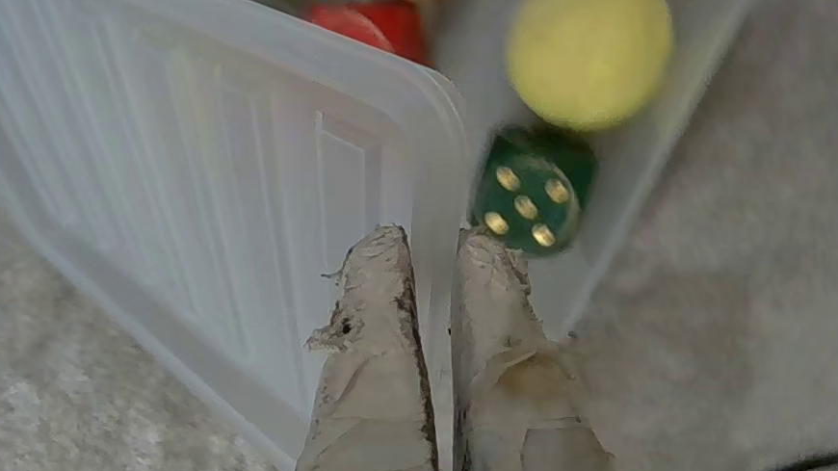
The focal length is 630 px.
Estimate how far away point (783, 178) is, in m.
0.30
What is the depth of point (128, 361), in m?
0.50
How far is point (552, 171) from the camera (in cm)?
28.7
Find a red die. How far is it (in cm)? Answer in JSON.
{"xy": [376, 22], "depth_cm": 28.5}
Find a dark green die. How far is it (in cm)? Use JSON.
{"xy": [538, 174], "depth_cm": 29.0}
